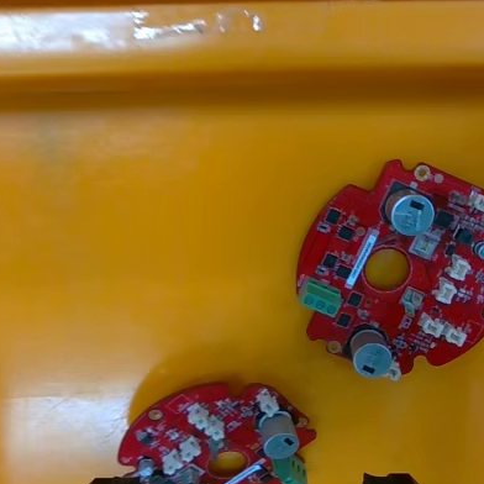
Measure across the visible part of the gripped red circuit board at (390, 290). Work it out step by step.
Real size ≈ 9.0 cm
Opposite edges: (345, 356), (466, 183)
Size in pixels = √((466 - 345)² + (356 - 183)²) = 211 px
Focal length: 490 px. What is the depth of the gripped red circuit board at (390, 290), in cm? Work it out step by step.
Depth = focal length × real size / size in pixels = 490 × 9.0 / 211 = 20.9 cm
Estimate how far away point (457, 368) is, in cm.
23.7
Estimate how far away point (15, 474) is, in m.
0.241
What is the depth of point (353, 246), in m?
0.205
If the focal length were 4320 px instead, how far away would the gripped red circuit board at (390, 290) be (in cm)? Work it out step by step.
Depth = focal length × real size / size in pixels = 4320 × 9.0 / 211 = 184.3 cm
